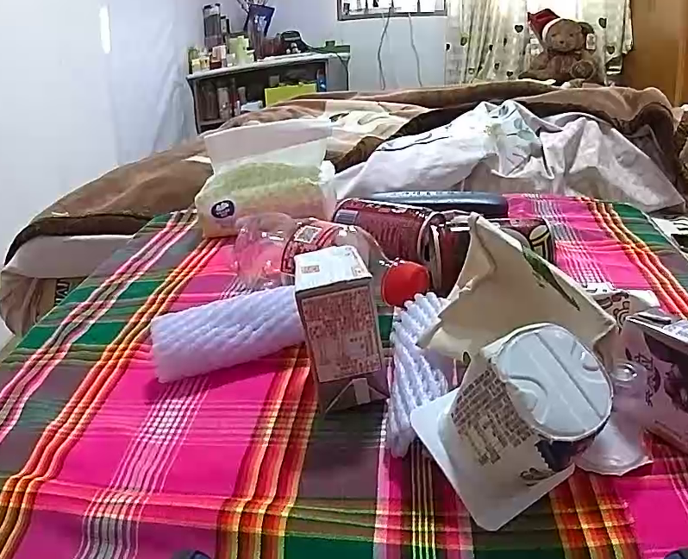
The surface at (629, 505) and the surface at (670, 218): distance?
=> 0.857m.
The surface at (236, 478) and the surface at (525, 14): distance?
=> 2.763m.
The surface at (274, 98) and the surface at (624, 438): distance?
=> 2.514m.
